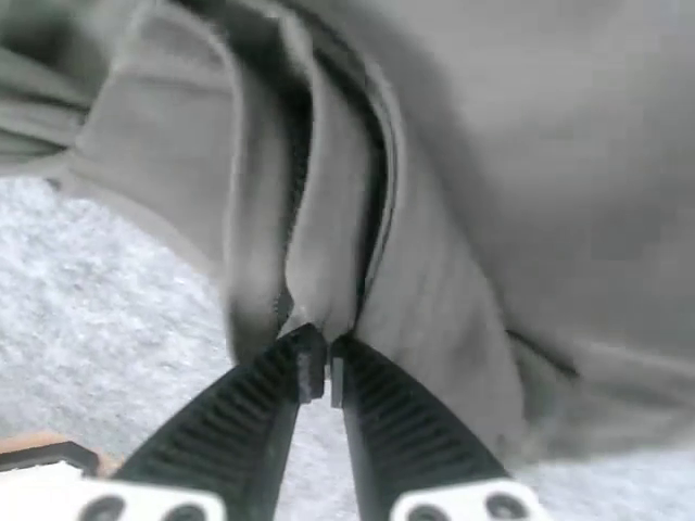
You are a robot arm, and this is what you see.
For the log: distance between point x=159, y=319 and point x=11, y=101 in cm? Round it. Say it as you would aloud. Answer: Eight centimetres.
Estimate the camera's range to point x=409, y=392. Measure in cm. Round it. Say it as you would aloud. Answer: Ten centimetres.
Compute the depth of point x=268, y=280 in camera coordinates. Measure in cm. Round it. Say it as you would aloud. Answer: Fourteen centimetres.
Is point x=356, y=259 less than 10 centimetres out from the lens? Answer: No.
